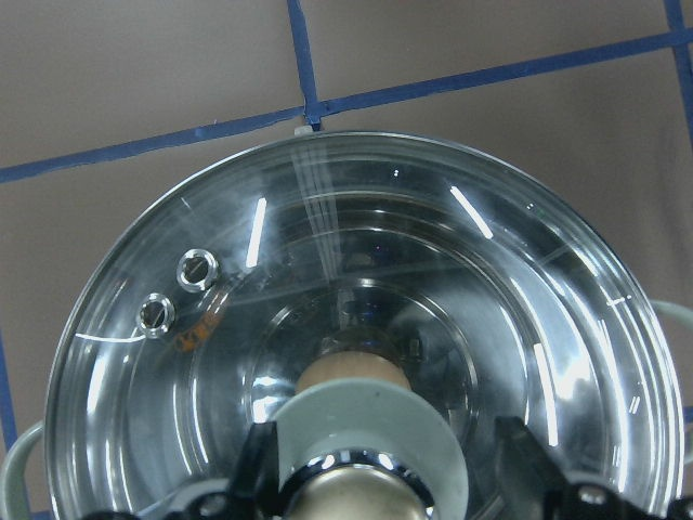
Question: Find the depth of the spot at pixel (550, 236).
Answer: 19.5 centimetres

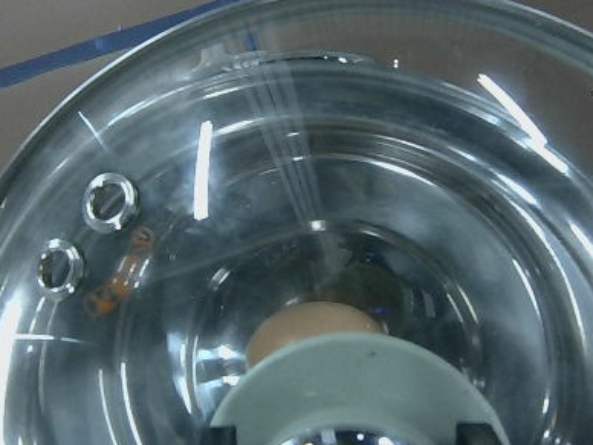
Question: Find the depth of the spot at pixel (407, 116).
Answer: 23.5 centimetres

